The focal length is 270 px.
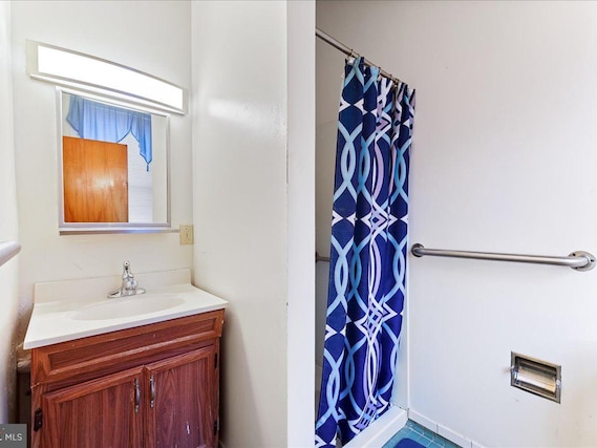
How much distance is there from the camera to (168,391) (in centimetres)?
101

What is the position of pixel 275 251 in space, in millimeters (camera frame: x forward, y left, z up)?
(949, 83, -96)

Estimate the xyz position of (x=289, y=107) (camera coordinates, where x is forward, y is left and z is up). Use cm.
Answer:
(88, 3, 38)

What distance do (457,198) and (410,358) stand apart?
0.91 m

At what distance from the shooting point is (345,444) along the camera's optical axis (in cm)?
129

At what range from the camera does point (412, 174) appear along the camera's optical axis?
1.54 m

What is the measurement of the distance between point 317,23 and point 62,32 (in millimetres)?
1581

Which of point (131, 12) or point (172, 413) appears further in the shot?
point (131, 12)

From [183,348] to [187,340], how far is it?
4 cm

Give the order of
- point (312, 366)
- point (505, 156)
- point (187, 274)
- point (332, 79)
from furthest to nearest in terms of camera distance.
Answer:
1. point (332, 79)
2. point (187, 274)
3. point (505, 156)
4. point (312, 366)

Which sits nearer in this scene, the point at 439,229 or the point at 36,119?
the point at 36,119

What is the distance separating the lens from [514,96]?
47.8 inches

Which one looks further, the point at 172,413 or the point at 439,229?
the point at 439,229

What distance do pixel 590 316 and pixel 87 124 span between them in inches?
86.1

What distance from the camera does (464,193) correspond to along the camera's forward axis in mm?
1358

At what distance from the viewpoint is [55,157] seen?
112cm

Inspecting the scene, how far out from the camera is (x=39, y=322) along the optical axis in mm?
892

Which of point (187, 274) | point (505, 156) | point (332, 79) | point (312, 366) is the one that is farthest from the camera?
point (332, 79)

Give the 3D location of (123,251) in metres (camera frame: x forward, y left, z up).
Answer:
(1.29, 0.86, -0.13)

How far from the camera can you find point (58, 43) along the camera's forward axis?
1.14 metres

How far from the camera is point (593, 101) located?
105cm

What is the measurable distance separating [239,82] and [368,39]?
1.04 metres

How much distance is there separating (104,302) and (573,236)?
6.33 feet
